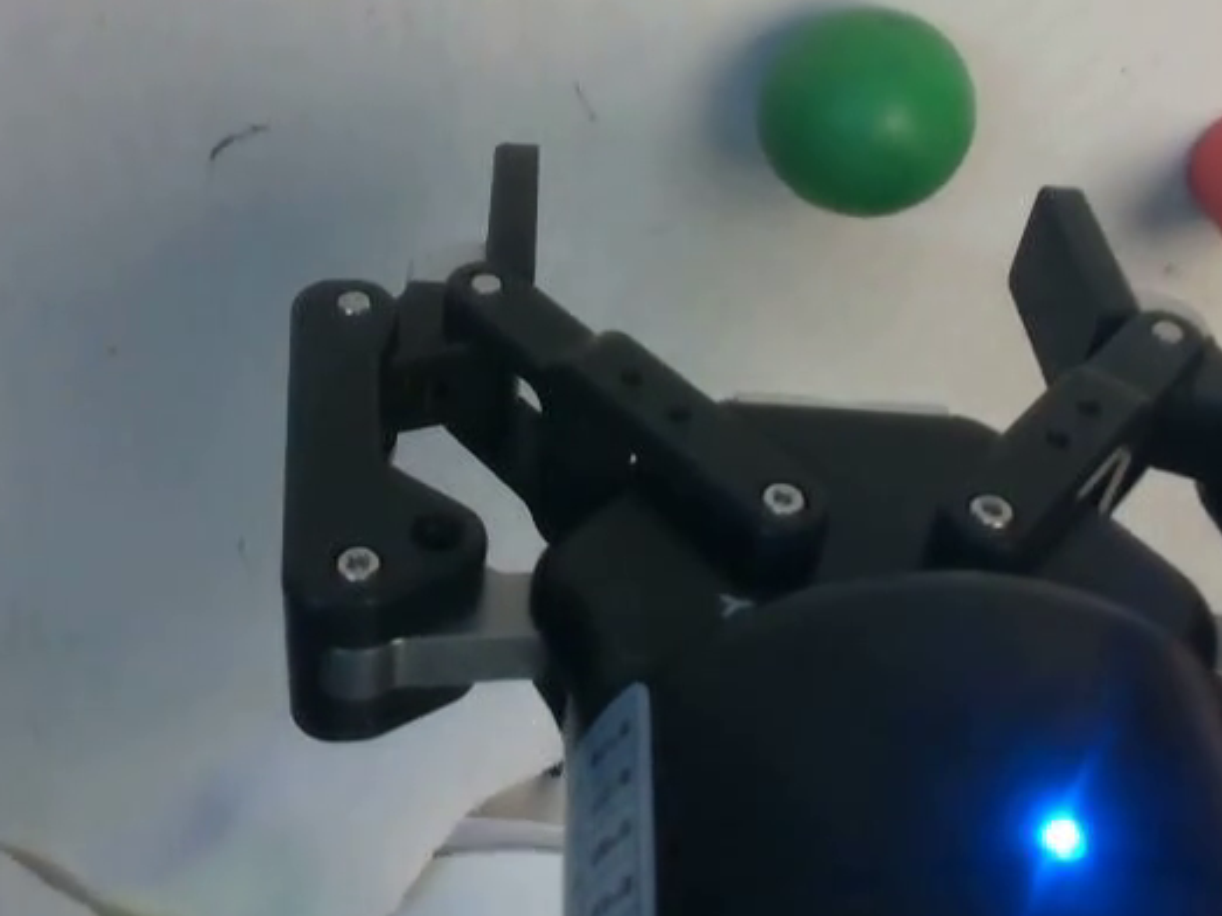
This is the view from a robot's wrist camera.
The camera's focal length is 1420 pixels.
(1) How far is the green ball from me, looking through this camera in m? A rough figure will do. Format: JSON
Solution: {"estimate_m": 0.28}
(2) how wide would u say the green ball is
I need it in m. A rough figure will do. Format: JSON
Solution: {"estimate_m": 0.04}
